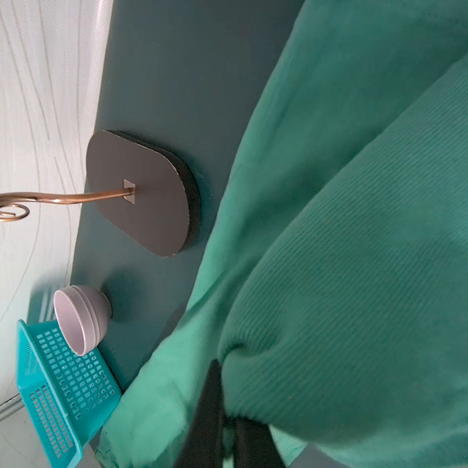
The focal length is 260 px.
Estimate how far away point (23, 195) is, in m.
0.258
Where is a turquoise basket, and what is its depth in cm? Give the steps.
Position in the image: (68, 389)
Opposite edges: (40, 323), (90, 439)
Size in the image = sqrt((90 - 40)^2 + (439 - 323)^2) = 126 px
True size ≈ 22.0 cm
Depth = focal length * true size / size in the image = 260 * 22.0 / 126 = 45.4 cm
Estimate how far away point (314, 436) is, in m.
0.081
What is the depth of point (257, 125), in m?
0.215
